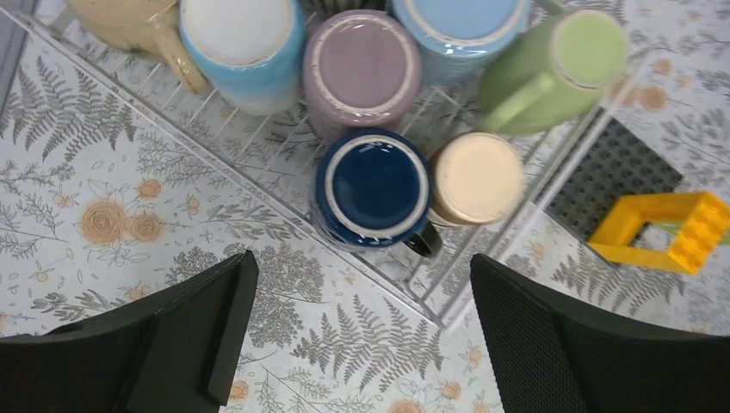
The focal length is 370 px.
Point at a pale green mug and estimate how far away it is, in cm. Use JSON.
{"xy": [561, 64], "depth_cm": 24.6}
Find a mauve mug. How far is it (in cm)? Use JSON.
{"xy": [361, 75], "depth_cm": 25.3}
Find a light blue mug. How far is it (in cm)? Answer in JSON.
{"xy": [462, 30], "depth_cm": 25.8}
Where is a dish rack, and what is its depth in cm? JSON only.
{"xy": [264, 151], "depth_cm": 37.6}
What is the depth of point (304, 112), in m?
0.380
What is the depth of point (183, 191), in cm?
36.9
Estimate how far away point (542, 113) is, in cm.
27.9
